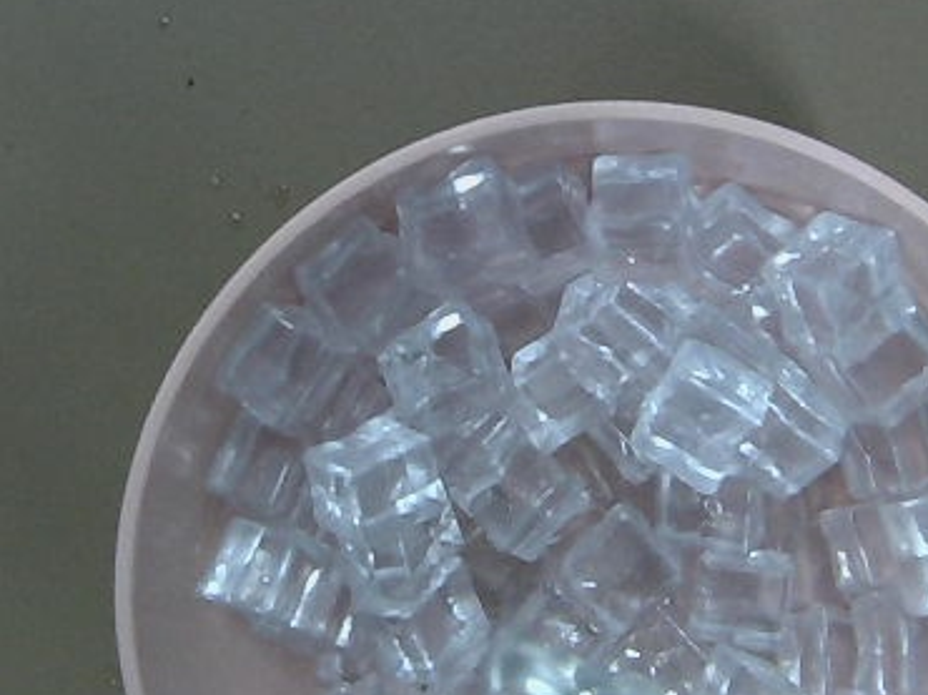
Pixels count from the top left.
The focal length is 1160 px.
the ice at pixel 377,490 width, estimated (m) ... 0.027
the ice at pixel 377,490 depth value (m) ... 0.269
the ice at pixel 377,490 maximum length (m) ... 0.044
